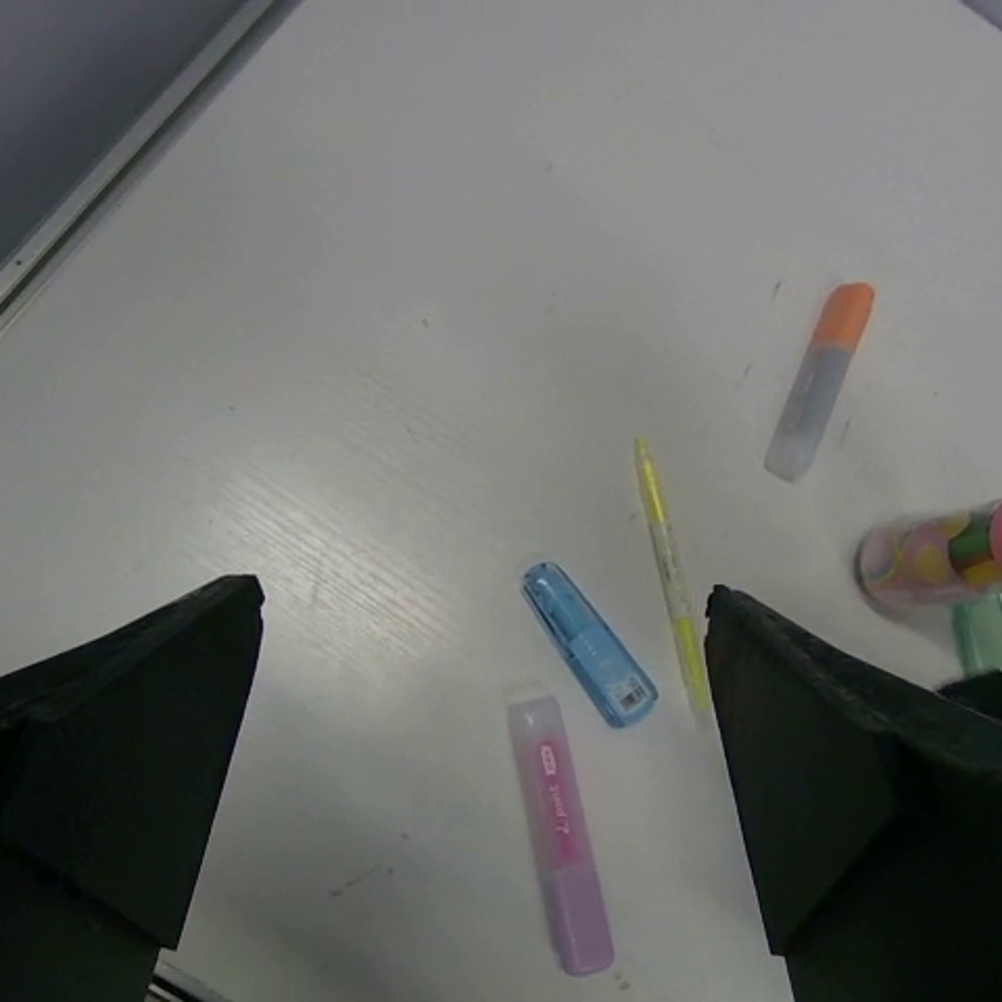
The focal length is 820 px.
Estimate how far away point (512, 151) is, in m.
0.433
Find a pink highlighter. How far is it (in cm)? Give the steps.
Location: (568, 877)
Edges: (533, 839), (584, 828)
Size in the image = sqrt((584 - 533)^2 + (839 - 828)^2) = 52 px
Physical size ≈ 2.3 cm
Depth = focal length * physical size / size in the image = 820 * 2.3 / 52 = 36.3 cm
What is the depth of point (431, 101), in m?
0.430
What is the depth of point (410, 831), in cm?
35.7
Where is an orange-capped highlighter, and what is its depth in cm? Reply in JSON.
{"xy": [842, 322], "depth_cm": 43.7}
